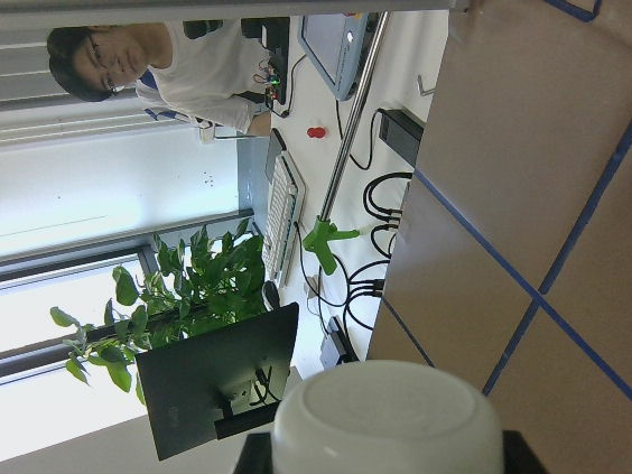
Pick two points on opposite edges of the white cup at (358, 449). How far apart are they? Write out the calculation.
Actual size ≈ 5.5 cm
Edges: (272, 449), (501, 449)
Apparent size = 501 - 272 = 229 px
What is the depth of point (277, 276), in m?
1.511
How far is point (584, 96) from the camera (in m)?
0.432
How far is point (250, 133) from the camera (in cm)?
166.6
